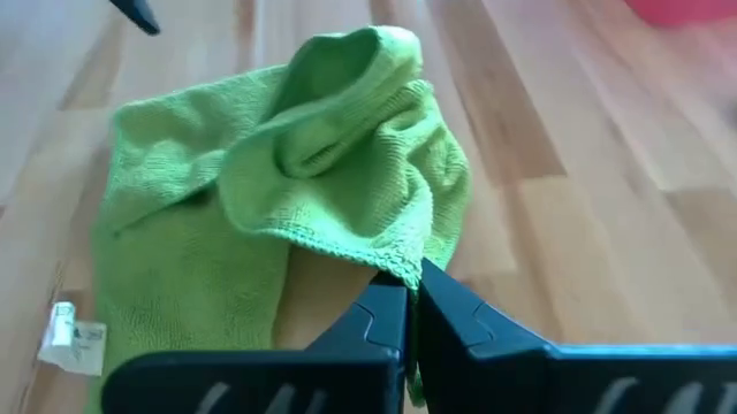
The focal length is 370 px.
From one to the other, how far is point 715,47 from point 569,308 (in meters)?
0.229

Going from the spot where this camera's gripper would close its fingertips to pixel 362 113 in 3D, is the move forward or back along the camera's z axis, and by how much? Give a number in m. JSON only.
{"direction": "forward", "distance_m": 0.040}

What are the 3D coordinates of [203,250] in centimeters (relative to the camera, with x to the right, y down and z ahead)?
(-7.8, 1.9, 17.1)

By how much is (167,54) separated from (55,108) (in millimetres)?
79

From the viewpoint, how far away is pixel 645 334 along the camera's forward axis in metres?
0.163

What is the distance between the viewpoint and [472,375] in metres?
0.056

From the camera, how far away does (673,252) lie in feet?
0.595

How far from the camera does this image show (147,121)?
0.202m

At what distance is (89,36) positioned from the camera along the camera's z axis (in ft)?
0.919

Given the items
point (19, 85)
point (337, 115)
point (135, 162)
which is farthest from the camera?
point (19, 85)

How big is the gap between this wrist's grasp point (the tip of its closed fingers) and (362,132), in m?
0.068

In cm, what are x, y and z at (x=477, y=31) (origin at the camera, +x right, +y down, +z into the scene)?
(7.6, -12.9, 27.1)

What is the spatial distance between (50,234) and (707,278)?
329 mm

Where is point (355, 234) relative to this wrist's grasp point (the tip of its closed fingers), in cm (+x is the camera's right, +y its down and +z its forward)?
(-1.7, -0.9, 2.4)

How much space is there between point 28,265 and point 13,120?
11.4 centimetres

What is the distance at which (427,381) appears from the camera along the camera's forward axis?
83 mm

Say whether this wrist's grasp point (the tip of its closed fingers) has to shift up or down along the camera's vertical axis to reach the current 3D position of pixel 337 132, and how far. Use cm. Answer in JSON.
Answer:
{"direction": "up", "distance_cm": 4.9}

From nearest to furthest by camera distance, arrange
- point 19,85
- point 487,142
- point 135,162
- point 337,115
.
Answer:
point 337,115, point 135,162, point 487,142, point 19,85

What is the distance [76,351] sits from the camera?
15.9cm

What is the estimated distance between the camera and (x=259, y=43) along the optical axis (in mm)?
271

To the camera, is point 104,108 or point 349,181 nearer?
point 349,181

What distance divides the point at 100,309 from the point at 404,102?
0.163m

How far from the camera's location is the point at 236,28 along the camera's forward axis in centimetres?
28.1

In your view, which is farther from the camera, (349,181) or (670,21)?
(670,21)

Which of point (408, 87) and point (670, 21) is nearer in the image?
point (408, 87)

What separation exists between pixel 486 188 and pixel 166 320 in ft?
0.553

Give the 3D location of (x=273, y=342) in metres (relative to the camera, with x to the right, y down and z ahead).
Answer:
(-0.044, 0.059, 0.164)
